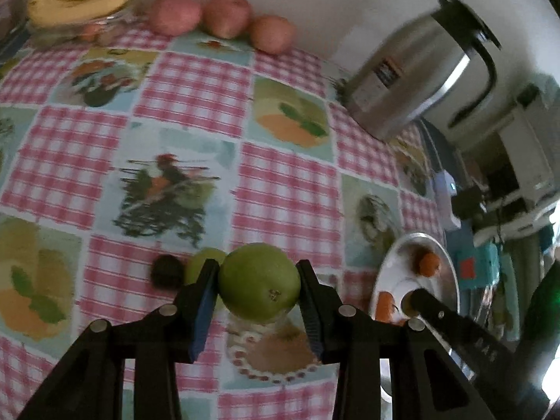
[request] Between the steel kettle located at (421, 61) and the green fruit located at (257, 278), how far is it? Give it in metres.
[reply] Straight line: 0.343 metres.
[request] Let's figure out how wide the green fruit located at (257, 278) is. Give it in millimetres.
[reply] About 36 millimetres.
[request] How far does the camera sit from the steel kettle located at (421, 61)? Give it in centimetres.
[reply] Approximately 22.3 centimetres.
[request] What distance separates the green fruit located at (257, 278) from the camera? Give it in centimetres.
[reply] I'd say 9.6 centimetres.
